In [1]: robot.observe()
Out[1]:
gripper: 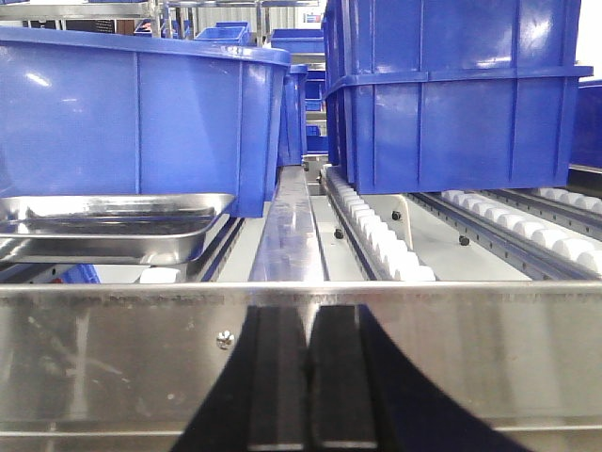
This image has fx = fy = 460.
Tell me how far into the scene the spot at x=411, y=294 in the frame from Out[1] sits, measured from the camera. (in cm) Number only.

21.8

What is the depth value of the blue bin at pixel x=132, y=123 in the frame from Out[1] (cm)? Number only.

46.7

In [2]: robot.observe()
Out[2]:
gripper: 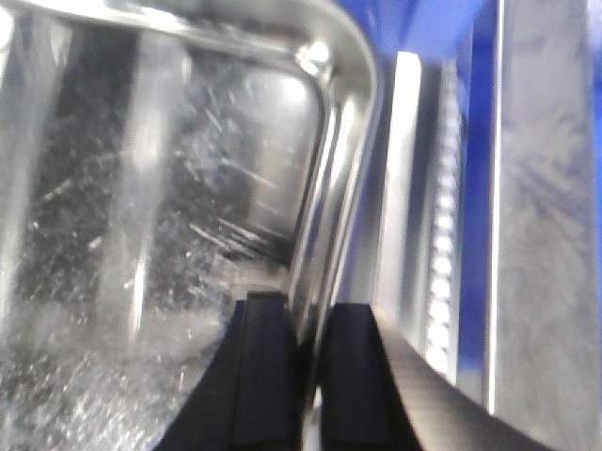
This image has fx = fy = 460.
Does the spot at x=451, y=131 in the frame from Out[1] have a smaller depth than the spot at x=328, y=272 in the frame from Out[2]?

no

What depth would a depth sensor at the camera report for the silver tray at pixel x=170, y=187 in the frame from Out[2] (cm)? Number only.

23.5

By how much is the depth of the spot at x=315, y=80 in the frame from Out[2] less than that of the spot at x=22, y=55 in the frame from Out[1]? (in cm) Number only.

20.2

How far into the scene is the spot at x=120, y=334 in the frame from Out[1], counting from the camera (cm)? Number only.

21.6

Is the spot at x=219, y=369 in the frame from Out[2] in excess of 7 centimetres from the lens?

yes

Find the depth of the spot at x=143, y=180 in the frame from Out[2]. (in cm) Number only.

23.4

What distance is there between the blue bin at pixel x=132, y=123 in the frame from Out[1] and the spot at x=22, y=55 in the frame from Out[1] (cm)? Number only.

11.3

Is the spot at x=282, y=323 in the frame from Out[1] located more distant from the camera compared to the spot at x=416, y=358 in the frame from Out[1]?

no

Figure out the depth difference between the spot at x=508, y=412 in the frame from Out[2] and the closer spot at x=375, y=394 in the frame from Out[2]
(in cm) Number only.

10.3

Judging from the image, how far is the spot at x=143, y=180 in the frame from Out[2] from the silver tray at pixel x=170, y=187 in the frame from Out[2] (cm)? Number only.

1.4

